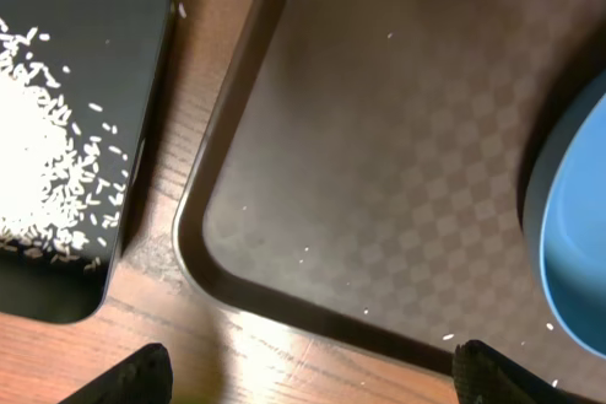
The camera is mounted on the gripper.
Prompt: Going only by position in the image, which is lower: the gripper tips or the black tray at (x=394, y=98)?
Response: the gripper tips

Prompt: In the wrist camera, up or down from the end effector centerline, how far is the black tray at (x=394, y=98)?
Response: up 1.4 inches

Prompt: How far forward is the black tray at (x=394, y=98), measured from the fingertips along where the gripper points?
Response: approx. 6.1 inches

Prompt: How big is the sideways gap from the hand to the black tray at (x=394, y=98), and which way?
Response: right 1.7 inches

